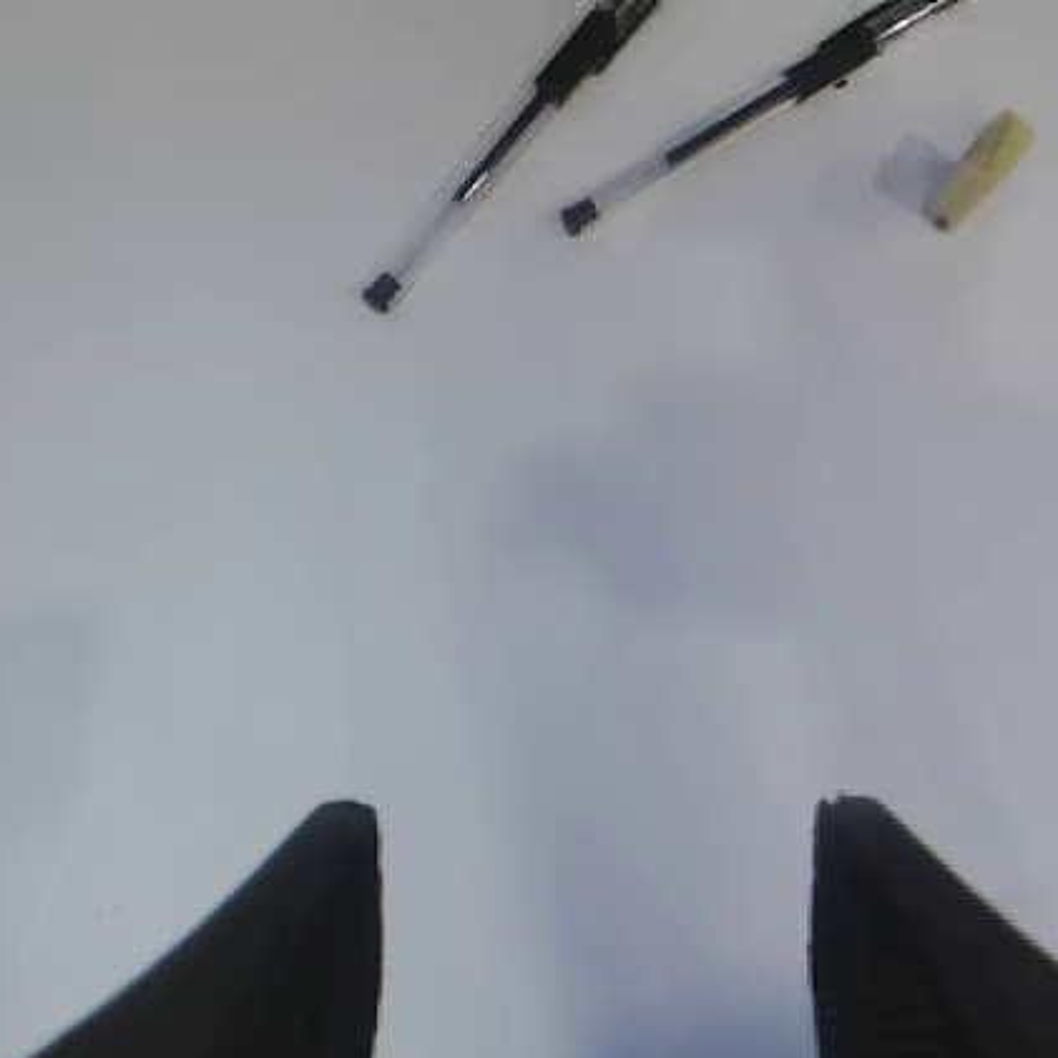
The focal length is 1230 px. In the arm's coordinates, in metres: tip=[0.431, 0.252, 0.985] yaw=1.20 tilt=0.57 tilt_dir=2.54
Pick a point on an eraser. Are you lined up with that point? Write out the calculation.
Eraser: at (978, 172)
Where the gripper would land: (473, 830)
Error right in the picture ≈ 0.137 m
Error up in the picture ≈ 0.183 m
Picture right, in the arm's axes = (cos(yaw), sin(yaw)) = (cos(1.20), sin(1.20)) = (0.362, 0.932)
Picture up, in the arm's axes = (-sin(yaw), cos(yaw)) = (-0.932, 0.362)
Move = error right · picture right + error up · picture up = 0.137 · (0.362, 0.932) + 0.183 · (-0.932, 0.362) = (-0.121, 0.194) m
New position = tip + move = (0.431, 0.252) + (-0.121, 0.194) = (0.310, 0.446) m
Distance to move = √((-0.121)² + 0.194²) = 0.229 m
Lined up (within 0.02 m)? 0.229 ≥ 0.02, so no
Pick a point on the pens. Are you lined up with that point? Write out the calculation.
Pens: at (503, 149)
Where the gripper would land: (473, 830)
Error right in the picture ≈ 0.005 m
Error up in the picture ≈ 0.195 m
Picture right, in the arm's axes = (cos(yaw), sin(yaw)) = (cos(1.20), sin(1.20)) = (0.362, 0.932)
Picture up, in the arm's axes = (-sin(yaw), cos(yaw)) = (-0.932, 0.362)
Move = error right · picture right + error up · picture up = 0.005 · (0.362, 0.932) + 0.195 · (-0.932, 0.362) = (-0.180, 0.075) m
New position = tip + move = (0.431, 0.252) + (-0.180, 0.075) = (0.251, 0.327) m
Distance to move = √((-0.180)² + 0.075²) = 0.195 m
Lined up (within 0.02 m)? 0.195 ≥ 0.02, so no
